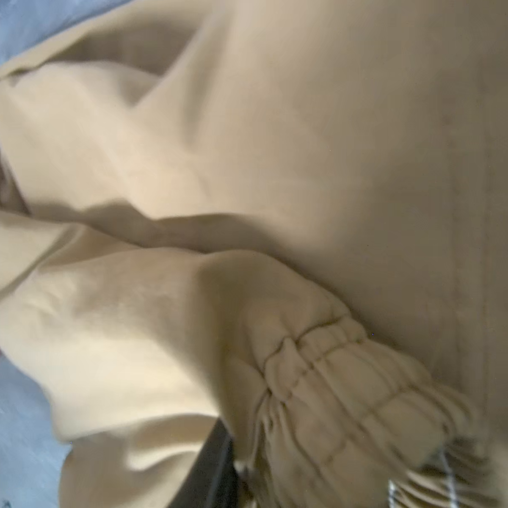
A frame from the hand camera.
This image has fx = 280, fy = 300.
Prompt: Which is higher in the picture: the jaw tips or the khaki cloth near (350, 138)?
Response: the khaki cloth near (350, 138)

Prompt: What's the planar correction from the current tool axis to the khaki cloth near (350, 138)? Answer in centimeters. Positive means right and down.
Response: [2.3, -7.8]

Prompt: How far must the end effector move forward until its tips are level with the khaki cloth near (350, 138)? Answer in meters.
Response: 0.026

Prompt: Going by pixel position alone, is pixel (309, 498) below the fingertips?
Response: yes

